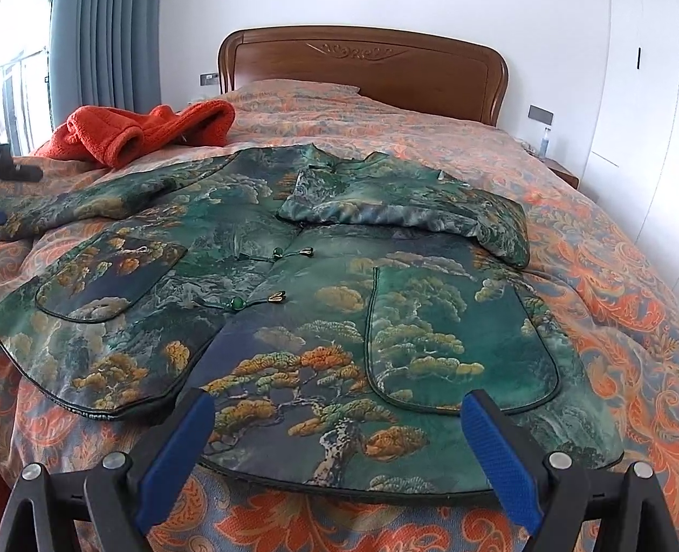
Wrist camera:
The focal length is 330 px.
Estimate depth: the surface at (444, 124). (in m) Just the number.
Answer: 1.35
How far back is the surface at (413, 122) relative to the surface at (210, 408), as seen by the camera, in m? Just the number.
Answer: 1.21
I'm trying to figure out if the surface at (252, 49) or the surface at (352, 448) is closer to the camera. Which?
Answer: surface at (352, 448)
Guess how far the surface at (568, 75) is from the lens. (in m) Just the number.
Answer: 1.38
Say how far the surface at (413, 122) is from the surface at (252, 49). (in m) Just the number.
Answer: 1.21
